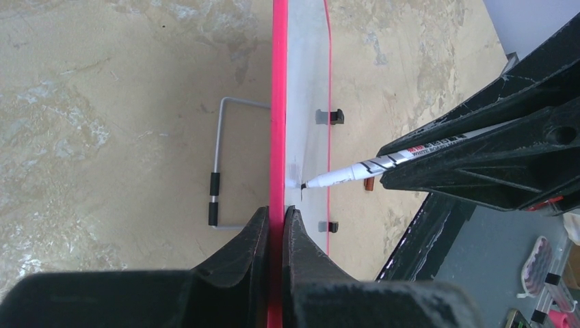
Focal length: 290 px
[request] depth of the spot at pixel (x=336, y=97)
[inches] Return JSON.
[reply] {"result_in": 16.9}
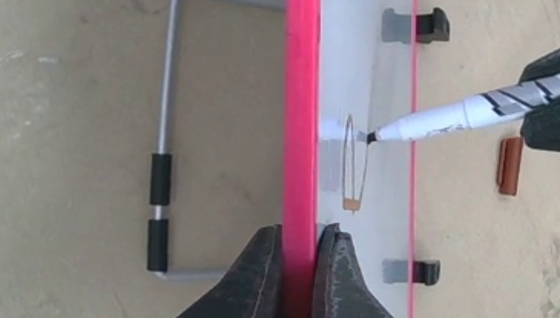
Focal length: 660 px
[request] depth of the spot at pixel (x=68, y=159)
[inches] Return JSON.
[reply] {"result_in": 13.1}
